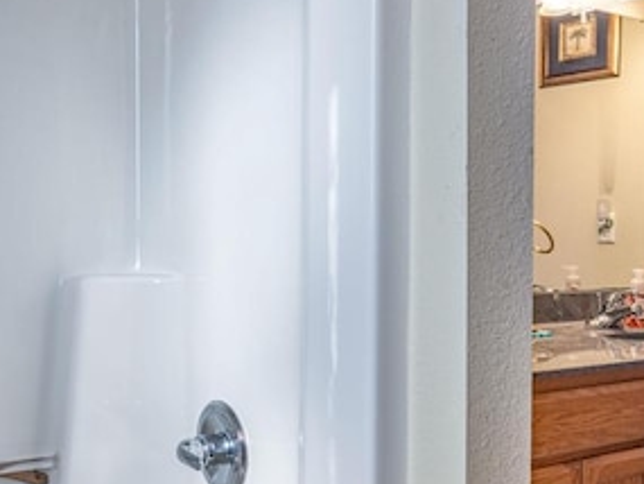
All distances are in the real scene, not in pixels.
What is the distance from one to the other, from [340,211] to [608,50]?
2.11 metres

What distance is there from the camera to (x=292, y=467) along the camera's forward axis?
3.04 feet

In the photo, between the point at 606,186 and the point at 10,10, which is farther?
the point at 606,186

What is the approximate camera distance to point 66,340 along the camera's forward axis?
1.27m

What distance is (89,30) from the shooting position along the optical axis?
137 centimetres

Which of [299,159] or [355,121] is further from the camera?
[299,159]

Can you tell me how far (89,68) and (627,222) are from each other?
6.43 feet

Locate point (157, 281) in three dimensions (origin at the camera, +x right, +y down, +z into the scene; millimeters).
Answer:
(-308, 73, 1276)

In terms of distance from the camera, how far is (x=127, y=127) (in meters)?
1.41

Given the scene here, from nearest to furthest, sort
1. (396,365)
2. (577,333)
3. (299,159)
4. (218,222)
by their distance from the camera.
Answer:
1. (396,365)
2. (299,159)
3. (218,222)
4. (577,333)

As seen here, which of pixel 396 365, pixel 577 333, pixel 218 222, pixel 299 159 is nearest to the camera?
pixel 396 365

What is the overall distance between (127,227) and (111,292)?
7.2 inches

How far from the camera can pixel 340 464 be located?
77 cm

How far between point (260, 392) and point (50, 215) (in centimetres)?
59

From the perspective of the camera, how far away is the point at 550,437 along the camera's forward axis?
1.59 meters

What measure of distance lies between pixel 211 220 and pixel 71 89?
0.44m

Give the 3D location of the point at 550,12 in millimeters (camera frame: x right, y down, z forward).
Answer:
(699, -726, 2413)

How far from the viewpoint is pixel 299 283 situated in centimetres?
91

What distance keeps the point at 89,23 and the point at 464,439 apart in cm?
108

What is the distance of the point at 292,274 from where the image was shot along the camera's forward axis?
0.94 metres

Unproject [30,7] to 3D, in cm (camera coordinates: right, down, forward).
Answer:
(-56, -45, 130)

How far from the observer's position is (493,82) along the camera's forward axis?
754mm

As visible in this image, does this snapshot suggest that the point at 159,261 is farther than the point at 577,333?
No
